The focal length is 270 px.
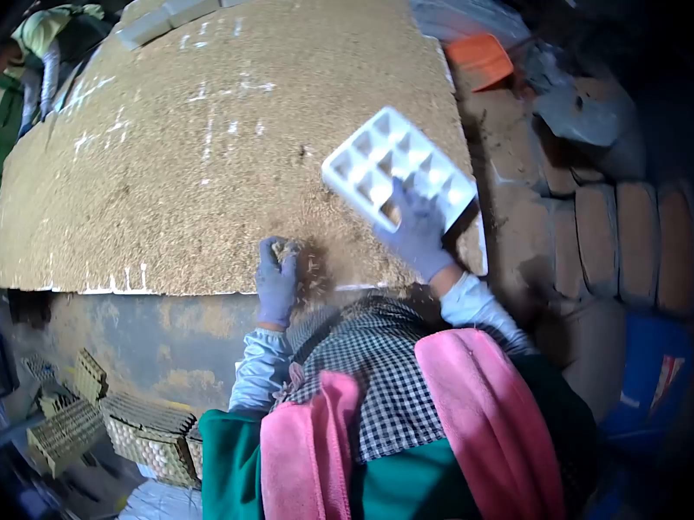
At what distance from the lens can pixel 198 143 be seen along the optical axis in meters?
0.510

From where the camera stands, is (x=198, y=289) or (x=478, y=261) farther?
(x=478, y=261)

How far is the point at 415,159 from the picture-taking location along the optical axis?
504mm

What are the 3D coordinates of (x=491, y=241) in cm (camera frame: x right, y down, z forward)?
(90.3, -11.4, 149.3)

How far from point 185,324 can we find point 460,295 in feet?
4.850

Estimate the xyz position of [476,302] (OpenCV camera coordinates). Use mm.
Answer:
(194, 65, 364)

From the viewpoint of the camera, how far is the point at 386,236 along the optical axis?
1.460ft

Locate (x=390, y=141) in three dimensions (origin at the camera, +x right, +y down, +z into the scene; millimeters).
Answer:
(88, -236, 488)

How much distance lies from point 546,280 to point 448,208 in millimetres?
1353

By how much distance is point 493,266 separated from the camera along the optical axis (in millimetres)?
1467

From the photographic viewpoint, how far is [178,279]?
0.498m

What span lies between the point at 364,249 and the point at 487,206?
1.321m

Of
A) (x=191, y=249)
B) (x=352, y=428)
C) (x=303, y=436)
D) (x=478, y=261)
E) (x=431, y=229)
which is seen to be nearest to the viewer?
(x=303, y=436)

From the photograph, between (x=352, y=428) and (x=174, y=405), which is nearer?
(x=352, y=428)

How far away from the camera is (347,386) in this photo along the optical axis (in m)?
0.240

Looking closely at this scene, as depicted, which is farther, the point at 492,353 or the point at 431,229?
the point at 431,229

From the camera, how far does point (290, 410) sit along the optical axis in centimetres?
20.8

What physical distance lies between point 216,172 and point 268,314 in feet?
1.110

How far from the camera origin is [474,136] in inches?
53.58

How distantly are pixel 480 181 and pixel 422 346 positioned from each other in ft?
4.965

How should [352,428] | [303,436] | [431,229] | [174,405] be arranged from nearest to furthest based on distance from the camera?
[303,436] < [352,428] < [431,229] < [174,405]

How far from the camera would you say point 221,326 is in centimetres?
135.5

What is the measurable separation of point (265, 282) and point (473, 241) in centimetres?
45.9
